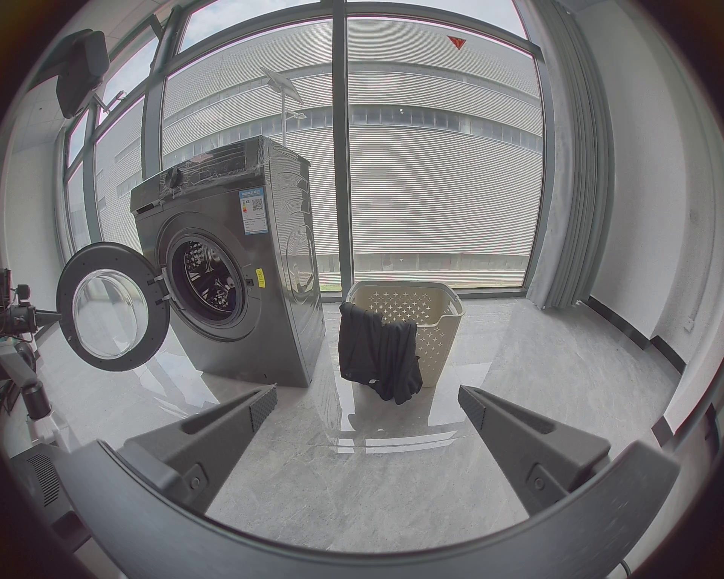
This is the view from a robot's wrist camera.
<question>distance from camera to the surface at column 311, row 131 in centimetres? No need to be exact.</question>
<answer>90 cm</answer>
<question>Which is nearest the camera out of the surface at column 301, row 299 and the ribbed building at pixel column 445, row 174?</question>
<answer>the surface at column 301, row 299</answer>
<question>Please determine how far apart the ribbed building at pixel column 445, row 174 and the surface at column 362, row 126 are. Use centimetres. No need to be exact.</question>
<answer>58 cm</answer>
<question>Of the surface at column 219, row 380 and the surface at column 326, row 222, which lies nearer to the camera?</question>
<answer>the surface at column 219, row 380</answer>
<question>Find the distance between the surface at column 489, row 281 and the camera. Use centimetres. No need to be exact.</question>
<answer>139 cm</answer>
